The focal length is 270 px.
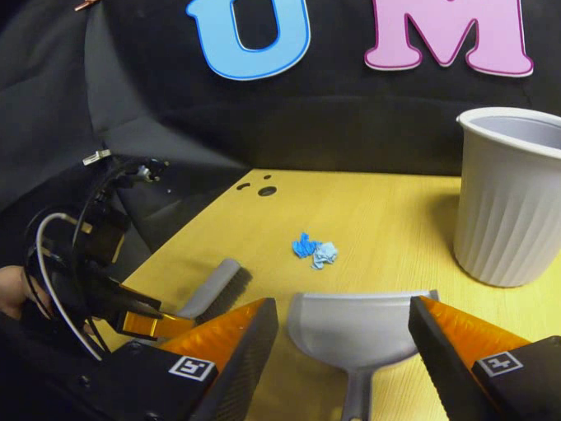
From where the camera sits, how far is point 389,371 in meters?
0.241

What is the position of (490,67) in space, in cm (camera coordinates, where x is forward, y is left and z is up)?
(31.5, -39.6, 31.7)

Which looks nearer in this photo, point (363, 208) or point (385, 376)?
point (385, 376)

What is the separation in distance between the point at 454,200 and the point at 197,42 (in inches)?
30.85

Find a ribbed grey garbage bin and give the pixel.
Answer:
(523, 203)

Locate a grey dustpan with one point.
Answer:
[357, 330]

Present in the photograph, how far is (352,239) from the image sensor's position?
1.586 feet

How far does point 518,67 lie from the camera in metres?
0.276

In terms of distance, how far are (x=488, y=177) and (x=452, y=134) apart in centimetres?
31.9

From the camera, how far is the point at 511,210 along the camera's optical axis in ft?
0.696

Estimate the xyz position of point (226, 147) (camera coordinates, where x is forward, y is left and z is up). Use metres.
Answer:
(0.772, 0.172, 0.210)

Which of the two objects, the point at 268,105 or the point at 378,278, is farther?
the point at 268,105

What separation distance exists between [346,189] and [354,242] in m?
0.215

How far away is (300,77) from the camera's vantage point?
1.713 ft

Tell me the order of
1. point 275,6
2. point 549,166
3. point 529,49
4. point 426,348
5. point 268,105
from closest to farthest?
point 426,348, point 549,166, point 529,49, point 275,6, point 268,105

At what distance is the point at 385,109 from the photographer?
1.639ft

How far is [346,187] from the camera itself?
659mm

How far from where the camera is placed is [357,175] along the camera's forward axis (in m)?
0.697

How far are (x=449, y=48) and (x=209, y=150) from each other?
0.724 metres

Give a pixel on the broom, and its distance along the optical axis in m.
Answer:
(217, 288), 0.377 m
